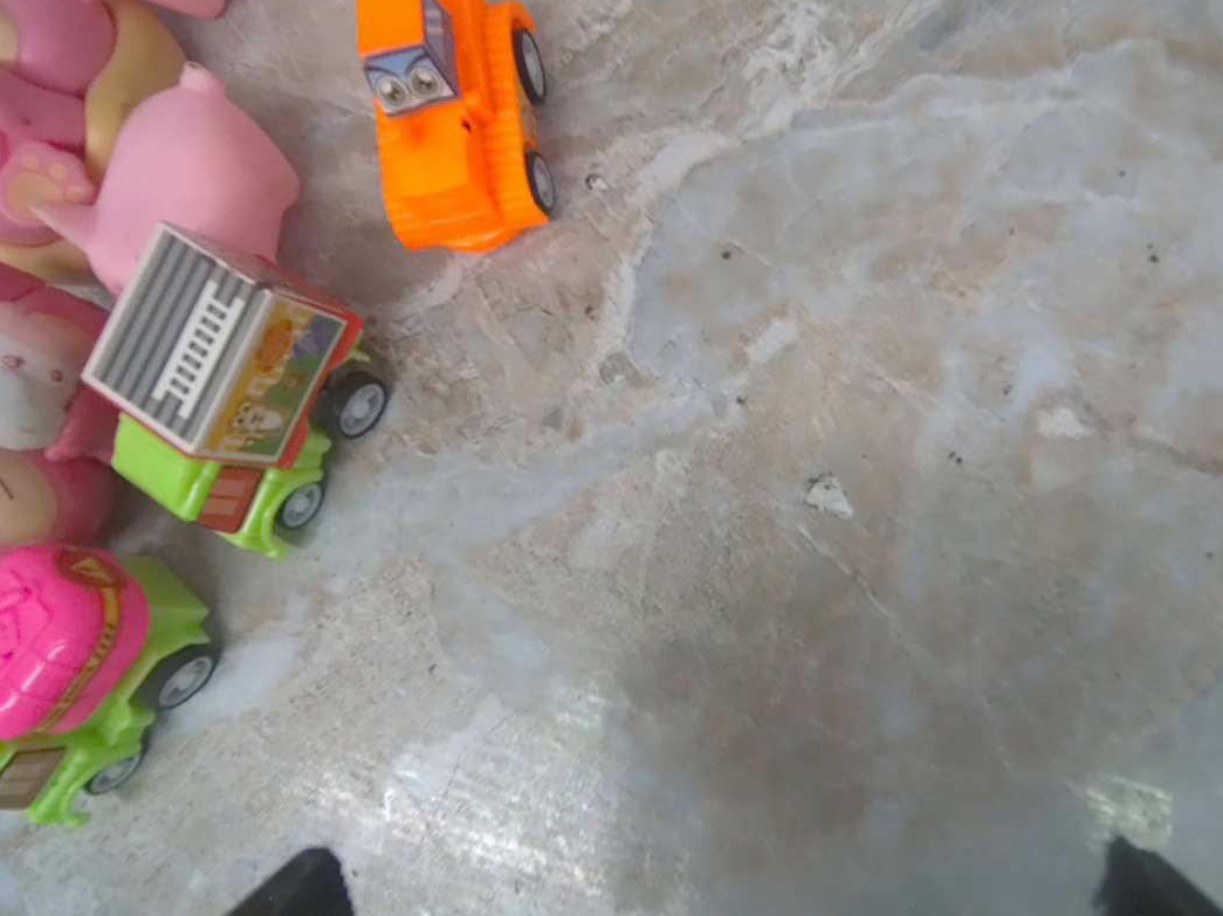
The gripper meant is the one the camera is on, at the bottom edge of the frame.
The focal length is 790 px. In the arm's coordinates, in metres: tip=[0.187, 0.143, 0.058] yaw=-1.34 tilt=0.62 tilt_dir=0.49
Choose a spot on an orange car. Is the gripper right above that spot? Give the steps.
Orange car: pixel (453, 67)
Spot straight below the gripper: (768, 779)
Gap right in the picture ≈ -0.050 m
Gap up in the picture ≈ 0.118 m
Picture right, in the arm's axes = (cos(yaw), sin(yaw)) = (cos(-1.34), sin(-1.34)) = (0.229, -0.973)
Picture up, in the arm's axes = (-sin(yaw), cos(yaw)) = (0.973, 0.229)
Move = gap right × picture right + gap up × picture up = -0.050 × (0.229, -0.973) + 0.118 × (0.973, 0.229) = (0.103, 0.076) m
Target = tip + move = (0.187, 0.143) + (0.103, 0.076) = (0.290, 0.219) m
Length of the move = √(0.103² + 0.076²) = 0.128 m
Lined up (within 0.02 m)? 0.128 ≥ 0.02, so no
